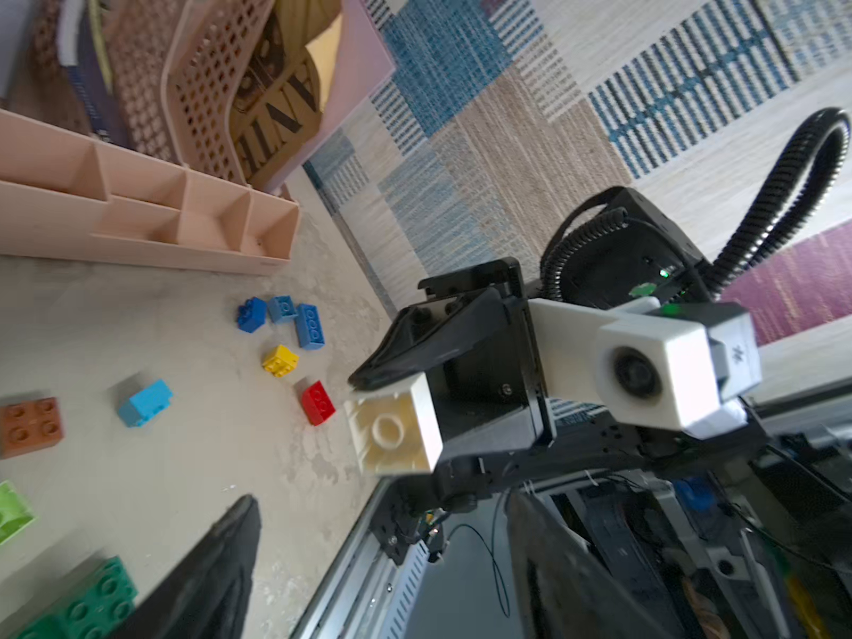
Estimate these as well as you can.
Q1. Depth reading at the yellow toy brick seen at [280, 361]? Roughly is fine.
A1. 45 cm.

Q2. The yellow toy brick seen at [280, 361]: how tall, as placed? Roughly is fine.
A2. 3 cm.

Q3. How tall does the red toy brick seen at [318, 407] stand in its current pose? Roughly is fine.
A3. 2 cm.

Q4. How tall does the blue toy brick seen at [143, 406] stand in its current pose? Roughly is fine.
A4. 3 cm.

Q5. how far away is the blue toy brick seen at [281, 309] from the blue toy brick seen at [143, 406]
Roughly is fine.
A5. 22 cm.

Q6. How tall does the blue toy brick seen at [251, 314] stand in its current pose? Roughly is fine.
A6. 3 cm.

